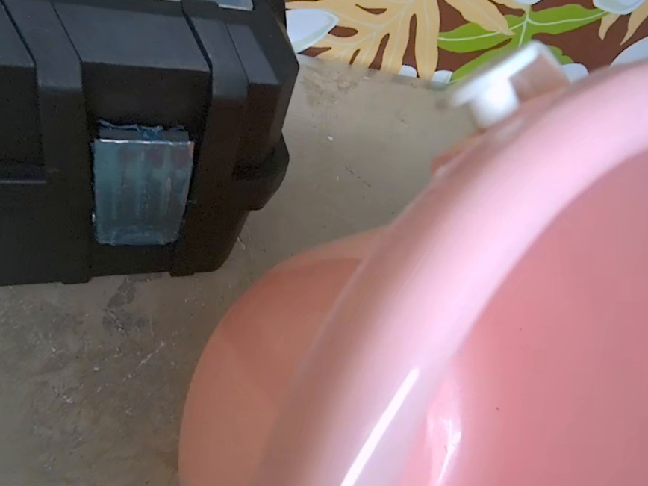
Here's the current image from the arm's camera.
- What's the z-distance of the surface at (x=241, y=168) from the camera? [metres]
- 0.265 metres
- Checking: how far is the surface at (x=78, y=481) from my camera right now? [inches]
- 10.2 inches
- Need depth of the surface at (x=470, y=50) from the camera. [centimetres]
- 62.1 centimetres
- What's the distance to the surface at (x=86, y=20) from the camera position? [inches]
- 7.7 inches
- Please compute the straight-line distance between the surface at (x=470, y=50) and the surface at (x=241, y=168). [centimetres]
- 45.1 centimetres
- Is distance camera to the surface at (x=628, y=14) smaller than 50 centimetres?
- no
